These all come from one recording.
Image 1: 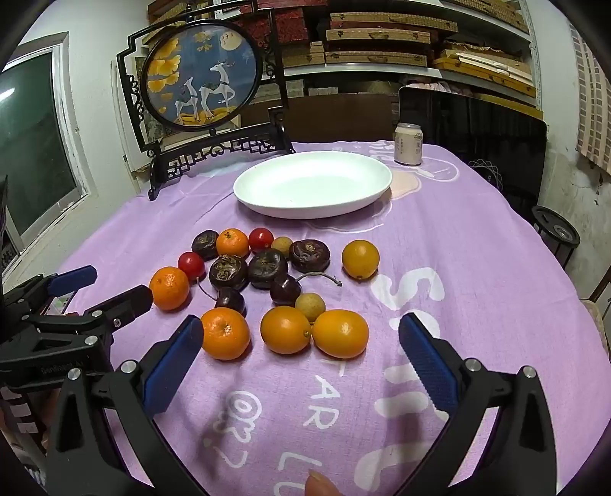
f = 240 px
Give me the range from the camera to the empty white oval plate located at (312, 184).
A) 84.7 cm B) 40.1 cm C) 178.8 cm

B)

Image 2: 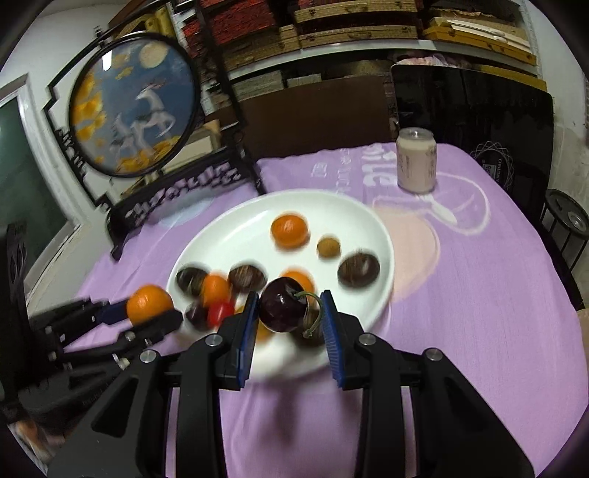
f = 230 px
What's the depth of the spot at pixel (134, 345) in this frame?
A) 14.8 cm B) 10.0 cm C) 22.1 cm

B)

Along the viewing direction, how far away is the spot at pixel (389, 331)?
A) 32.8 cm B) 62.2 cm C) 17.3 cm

C)

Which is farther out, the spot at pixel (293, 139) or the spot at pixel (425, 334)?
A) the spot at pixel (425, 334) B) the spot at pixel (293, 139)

B)

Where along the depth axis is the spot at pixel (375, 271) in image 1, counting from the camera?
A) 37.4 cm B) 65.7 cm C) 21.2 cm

C)

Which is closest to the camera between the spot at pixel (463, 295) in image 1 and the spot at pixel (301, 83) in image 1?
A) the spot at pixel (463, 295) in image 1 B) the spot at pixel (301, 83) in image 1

A)

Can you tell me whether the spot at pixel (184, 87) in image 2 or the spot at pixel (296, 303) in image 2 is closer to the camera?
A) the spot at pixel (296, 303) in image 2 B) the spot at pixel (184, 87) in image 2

A)

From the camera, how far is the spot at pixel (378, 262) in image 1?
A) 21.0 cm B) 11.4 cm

A)

